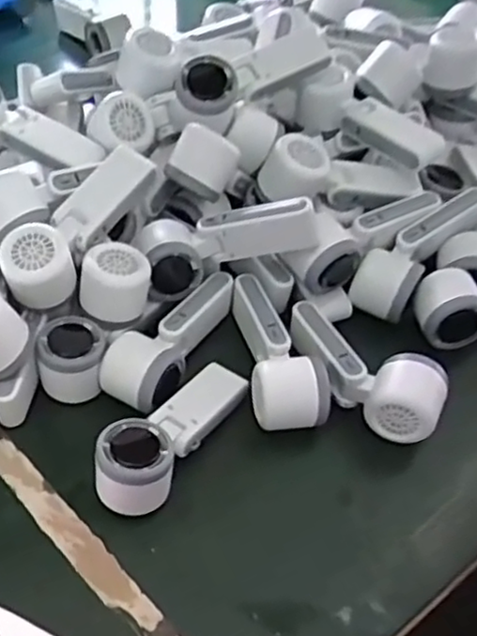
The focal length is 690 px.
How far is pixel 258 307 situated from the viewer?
63.6 cm

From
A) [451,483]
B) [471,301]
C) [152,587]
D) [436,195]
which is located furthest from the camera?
[436,195]

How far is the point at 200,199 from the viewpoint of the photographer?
71.3 cm

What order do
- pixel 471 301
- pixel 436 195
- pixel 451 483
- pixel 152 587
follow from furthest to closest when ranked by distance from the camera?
pixel 436 195 > pixel 471 301 > pixel 451 483 > pixel 152 587

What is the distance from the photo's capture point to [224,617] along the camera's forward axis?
46.3 centimetres

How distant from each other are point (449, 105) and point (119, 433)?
589 mm

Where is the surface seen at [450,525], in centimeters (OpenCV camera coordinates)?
(16.5, 16.4, 53.6)

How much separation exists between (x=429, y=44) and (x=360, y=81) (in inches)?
4.26

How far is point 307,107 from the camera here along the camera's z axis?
2.556 feet

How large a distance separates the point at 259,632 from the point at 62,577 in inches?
5.87

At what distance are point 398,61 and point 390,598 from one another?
1.756 feet

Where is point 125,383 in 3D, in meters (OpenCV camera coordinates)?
(-0.095, 0.056, 0.566)

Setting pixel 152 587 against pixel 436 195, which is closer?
pixel 152 587

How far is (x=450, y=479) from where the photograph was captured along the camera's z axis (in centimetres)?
56.6

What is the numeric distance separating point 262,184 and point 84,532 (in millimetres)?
387

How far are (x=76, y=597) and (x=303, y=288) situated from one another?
0.351 m

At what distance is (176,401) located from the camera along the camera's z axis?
22.28 inches

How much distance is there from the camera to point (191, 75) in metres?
0.697

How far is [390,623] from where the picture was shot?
481 millimetres

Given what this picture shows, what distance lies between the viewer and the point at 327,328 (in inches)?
24.77

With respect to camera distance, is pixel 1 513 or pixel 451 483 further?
pixel 451 483

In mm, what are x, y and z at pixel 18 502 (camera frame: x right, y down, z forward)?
(-173, 144, 513)
